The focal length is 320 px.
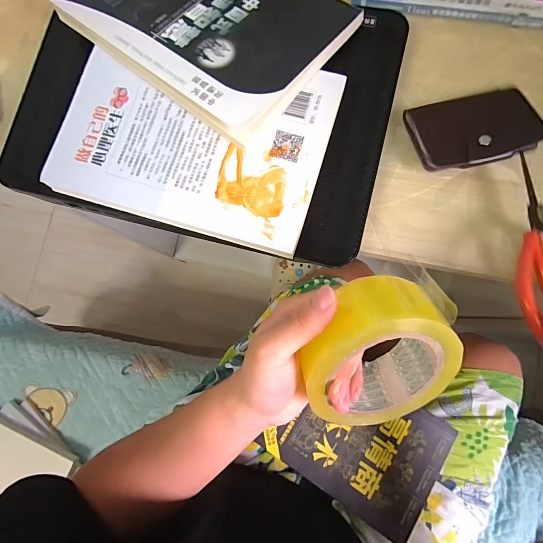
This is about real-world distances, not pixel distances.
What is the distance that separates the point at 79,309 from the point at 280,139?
44.42 inches

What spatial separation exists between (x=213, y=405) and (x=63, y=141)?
270 millimetres

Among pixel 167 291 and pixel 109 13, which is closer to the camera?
pixel 109 13

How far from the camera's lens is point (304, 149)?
0.281m

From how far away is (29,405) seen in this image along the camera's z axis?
1.815 ft

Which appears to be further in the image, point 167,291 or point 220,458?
point 167,291

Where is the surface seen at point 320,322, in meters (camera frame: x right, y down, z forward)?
(0.030, 0.031, 0.202)

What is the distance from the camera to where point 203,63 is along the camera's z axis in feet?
0.915

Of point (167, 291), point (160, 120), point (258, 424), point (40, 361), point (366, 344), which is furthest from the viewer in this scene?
point (167, 291)

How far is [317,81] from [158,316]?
1.184m

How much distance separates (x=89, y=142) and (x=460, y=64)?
0.369 meters

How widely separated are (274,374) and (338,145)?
0.696 ft

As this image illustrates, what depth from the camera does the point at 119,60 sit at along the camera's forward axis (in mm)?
303

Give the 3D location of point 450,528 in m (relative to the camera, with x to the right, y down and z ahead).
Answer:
(0.210, 0.301, 0.381)

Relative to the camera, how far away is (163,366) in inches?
22.87

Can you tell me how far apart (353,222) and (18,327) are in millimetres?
712

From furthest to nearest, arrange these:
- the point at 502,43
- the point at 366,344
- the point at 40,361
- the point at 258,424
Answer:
the point at 40,361 > the point at 502,43 > the point at 258,424 > the point at 366,344

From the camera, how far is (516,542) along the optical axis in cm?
45.3

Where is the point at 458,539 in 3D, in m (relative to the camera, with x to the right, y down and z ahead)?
(0.221, 0.316, 0.382)

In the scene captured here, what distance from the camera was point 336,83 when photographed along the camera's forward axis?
0.289 m

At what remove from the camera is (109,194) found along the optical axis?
0.955 feet

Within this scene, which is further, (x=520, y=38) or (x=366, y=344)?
(x=520, y=38)

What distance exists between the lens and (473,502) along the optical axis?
38.4 centimetres
